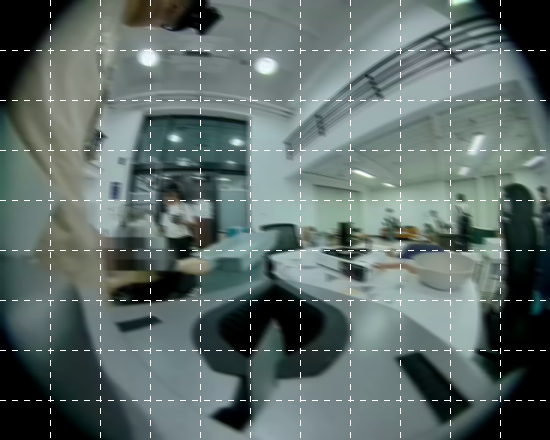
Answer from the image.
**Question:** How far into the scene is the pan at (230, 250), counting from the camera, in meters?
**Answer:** 0.42

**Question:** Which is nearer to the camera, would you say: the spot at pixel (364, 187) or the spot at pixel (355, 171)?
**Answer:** spot at pixel (355, 171)

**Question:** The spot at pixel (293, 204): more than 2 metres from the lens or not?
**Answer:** Yes.

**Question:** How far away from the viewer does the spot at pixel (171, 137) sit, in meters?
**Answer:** 2.94

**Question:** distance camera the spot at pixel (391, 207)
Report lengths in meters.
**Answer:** 4.82

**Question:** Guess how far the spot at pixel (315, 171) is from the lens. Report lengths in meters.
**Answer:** 4.35

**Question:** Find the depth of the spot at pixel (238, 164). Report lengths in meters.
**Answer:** 3.75

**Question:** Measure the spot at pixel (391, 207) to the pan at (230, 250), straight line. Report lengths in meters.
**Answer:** 7.06

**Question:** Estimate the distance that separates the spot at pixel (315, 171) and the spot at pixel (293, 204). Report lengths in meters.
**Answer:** 1.46

